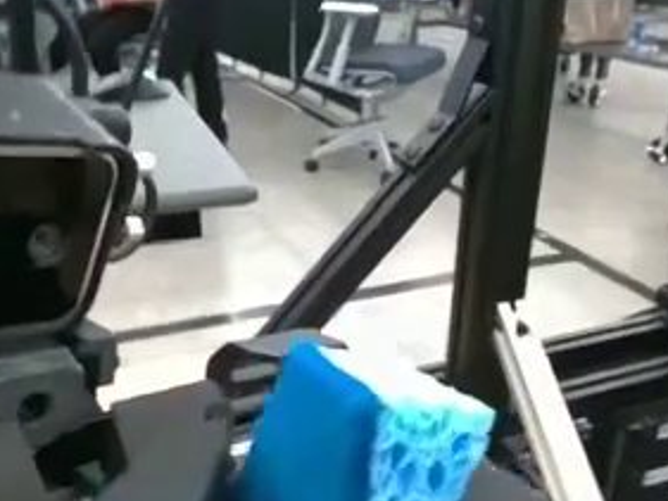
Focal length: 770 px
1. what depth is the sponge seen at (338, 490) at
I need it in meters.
0.077
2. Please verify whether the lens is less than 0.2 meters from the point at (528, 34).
nope
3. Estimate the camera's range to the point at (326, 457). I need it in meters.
0.079
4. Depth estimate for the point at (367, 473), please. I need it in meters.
0.077
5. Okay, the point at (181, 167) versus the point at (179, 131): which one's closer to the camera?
point at (181, 167)
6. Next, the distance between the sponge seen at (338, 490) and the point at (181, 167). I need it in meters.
0.802
